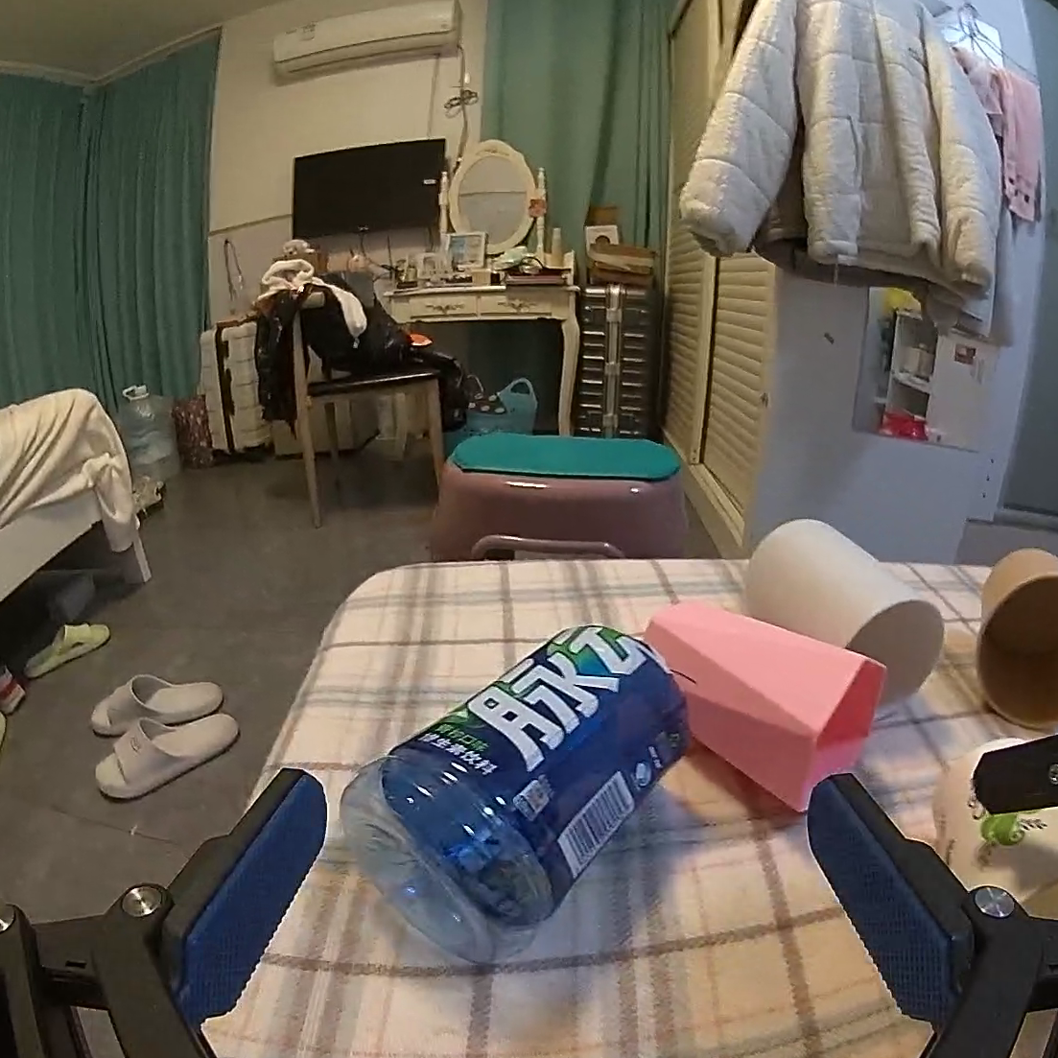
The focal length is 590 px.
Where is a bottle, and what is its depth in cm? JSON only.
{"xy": [526, 782], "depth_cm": 14.9}
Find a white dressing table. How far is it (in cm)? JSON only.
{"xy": [481, 308], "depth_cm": 204.4}
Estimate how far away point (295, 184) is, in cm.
200.9
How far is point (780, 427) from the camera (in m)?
1.15
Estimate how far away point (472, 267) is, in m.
2.14
